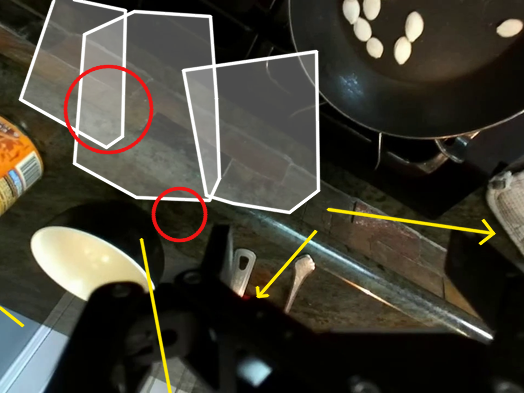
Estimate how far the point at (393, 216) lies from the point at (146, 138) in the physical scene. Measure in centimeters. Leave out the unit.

33.2

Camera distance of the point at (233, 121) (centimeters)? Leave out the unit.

49.1

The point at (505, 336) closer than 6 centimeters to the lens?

No

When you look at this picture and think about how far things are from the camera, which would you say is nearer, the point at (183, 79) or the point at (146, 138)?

point at (146, 138)

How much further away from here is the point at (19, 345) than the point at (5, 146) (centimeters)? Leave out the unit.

126.1

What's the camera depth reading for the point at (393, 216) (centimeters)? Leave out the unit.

52.1

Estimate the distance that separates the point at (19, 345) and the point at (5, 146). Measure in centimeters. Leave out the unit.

159.9

